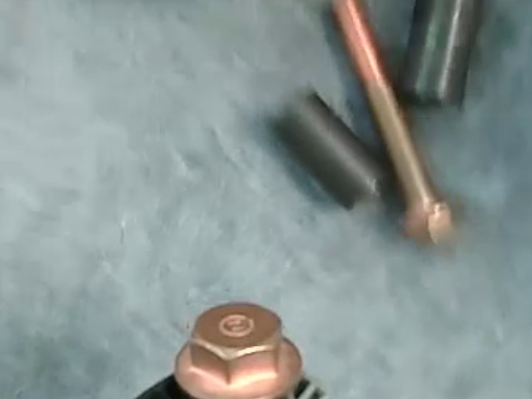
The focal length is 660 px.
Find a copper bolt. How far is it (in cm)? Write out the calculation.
Location: (427, 222)
Opposite edges: (333, 0), (437, 242)
Apparent size = sqrt((437 - 333)**2 + (242 - 0)**2) = 263 px
Physical size ~ 7.6 cm
Depth = focal length * physical size / apparent size = 660 * 7.6 / 263 = 19.1 cm
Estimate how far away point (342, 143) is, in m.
0.19
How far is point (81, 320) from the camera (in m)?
0.23
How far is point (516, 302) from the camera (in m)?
0.21
